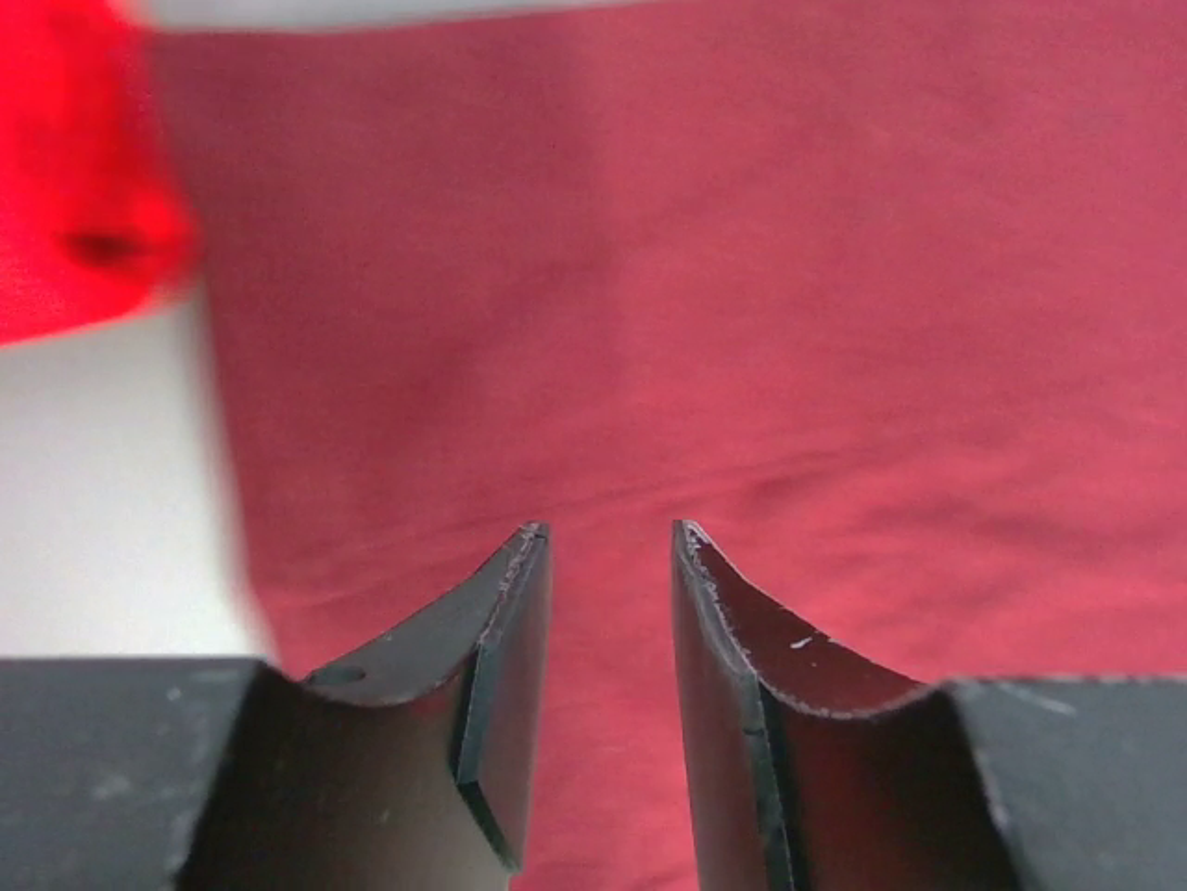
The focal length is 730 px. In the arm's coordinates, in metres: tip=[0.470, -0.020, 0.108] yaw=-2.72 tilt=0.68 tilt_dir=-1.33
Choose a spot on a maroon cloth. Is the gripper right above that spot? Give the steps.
Maroon cloth: at (813, 277)
Where the gripper would land: (573, 452)
Offset right in the image ≈ 0.077 m
Offset up in the image ≈ 0.054 m
Image right, in the arm's axes = (cos(yaw), sin(yaw)) = (cos(-2.72), sin(-2.72)) = (-0.912, -0.409)
Image up, in the arm's axes = (-sin(yaw), cos(yaw)) = (0.409, -0.912)
Move = offset right · image right + offset up · image up = 0.077 · (-0.912, -0.409) + 0.054 · (0.409, -0.912) = (-0.048, -0.081) m
Target = tip + move = (0.470, -0.020) + (-0.048, -0.081) = (0.422, -0.101) m
Distance to move = √((-0.048)² + (-0.081)²) = 0.094 m
Lined up (within 0.02 m)? 0.094 ≥ 0.02, so no
